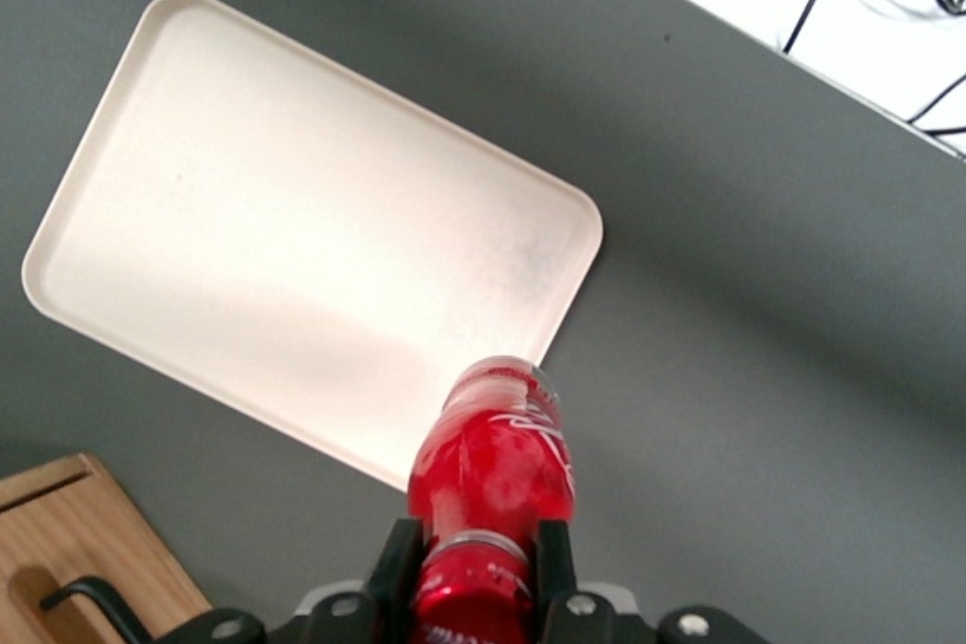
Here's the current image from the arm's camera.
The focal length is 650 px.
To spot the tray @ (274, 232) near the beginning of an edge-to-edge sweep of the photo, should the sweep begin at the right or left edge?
left
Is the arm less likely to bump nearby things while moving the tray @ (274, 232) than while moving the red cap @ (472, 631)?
no
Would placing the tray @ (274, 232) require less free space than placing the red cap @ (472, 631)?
no
